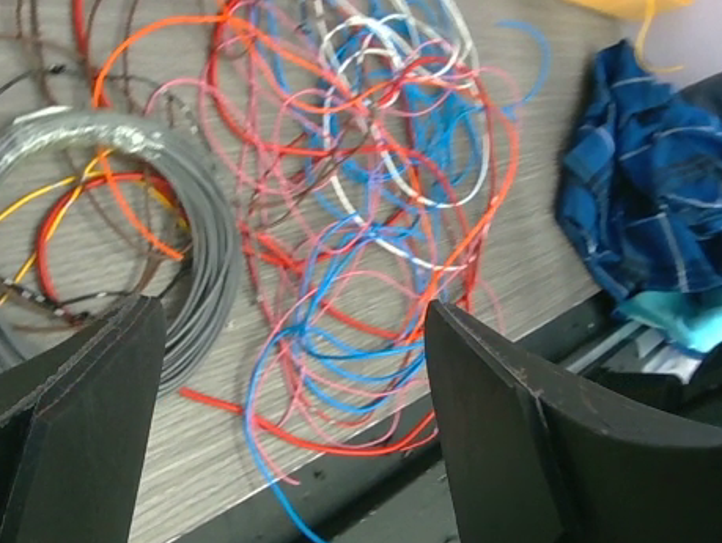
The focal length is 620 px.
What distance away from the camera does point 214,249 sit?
265mm

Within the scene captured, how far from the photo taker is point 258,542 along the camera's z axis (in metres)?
0.305

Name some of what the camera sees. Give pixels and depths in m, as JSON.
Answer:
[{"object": "grey coil", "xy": [77, 233], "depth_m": 0.236}]

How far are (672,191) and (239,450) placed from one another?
45.2cm

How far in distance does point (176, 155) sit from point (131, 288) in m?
0.059

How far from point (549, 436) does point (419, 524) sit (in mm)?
319

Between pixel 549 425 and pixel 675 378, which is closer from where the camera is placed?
pixel 549 425

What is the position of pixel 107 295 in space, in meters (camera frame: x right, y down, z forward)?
(-0.102, 0.010, 0.242)

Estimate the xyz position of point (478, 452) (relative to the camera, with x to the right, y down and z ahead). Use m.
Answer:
(0.019, 0.030, 0.106)

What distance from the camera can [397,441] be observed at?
36.6 cm

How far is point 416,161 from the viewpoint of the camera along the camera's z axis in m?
0.384

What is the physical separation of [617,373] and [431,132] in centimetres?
27.6

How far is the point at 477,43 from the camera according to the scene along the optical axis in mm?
476

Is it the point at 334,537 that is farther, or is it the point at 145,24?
the point at 334,537

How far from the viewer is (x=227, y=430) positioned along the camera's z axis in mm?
280

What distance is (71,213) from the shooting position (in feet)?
0.767

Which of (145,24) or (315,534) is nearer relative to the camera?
(145,24)

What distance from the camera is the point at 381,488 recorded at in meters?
0.364
